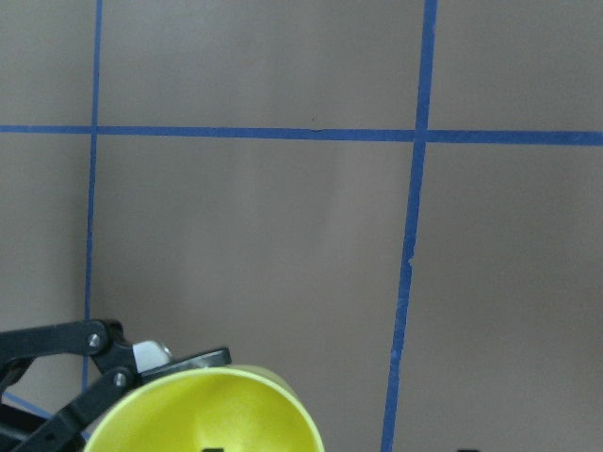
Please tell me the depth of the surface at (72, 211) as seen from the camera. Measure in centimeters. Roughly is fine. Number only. 57
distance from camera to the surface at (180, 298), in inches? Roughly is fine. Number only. 19
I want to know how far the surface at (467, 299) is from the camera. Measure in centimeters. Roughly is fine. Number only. 34
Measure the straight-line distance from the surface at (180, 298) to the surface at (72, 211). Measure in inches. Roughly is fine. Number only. 8
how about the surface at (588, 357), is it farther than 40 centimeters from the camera No.
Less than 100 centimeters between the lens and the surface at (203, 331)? Yes.
